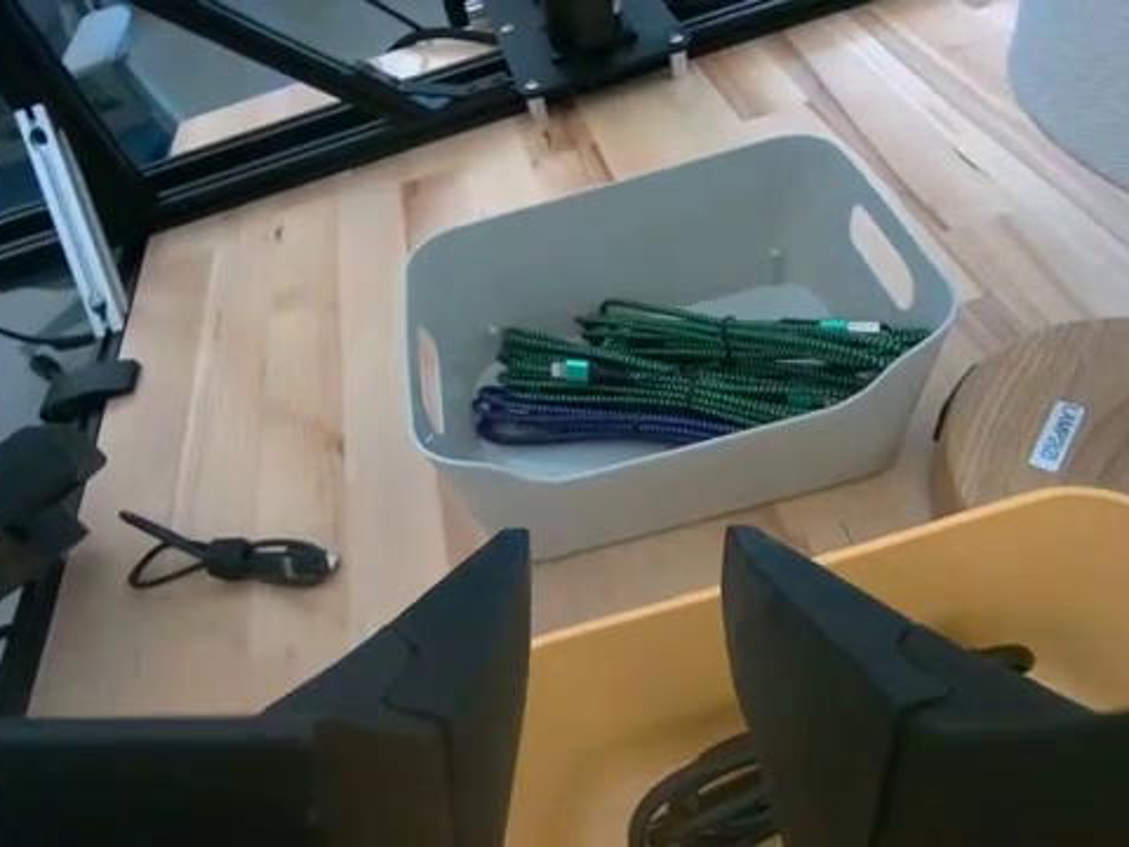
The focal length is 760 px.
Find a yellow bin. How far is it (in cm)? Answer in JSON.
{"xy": [1071, 572], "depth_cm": 21.8}
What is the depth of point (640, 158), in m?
0.492
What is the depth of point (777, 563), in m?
0.091
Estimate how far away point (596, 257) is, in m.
0.357
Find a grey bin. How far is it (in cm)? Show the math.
Pixel: (716, 236)
Edges: (634, 179), (725, 512)
Span in pixels = √((725 - 634)² + (512 - 179)²) = 345 px
Physical span ≈ 15.3 cm
Distance = focal length × physical span / span in pixels = 760 × 15.3 / 345 = 33.7 cm
